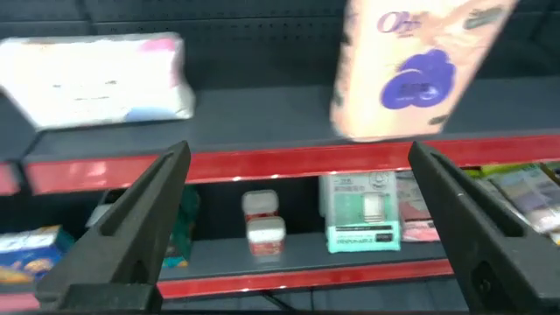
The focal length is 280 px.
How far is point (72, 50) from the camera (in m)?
0.33
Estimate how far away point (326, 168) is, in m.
0.38
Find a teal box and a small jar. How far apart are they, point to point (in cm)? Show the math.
Teal box: pixel (359, 205), depth: about 68.2 cm
Small jar: pixel (265, 227), depth: about 63.3 cm
Difference in the image plane: about 22.7 cm
Depth difference = 68.2 - 63.3 = 4.9 cm
Straight-line distance = sqrt(difference in the image plane^2 + depth difference^2) = sqrt(22.7^2 + 4.9^2) = 23.2 cm
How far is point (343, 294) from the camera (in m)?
0.94
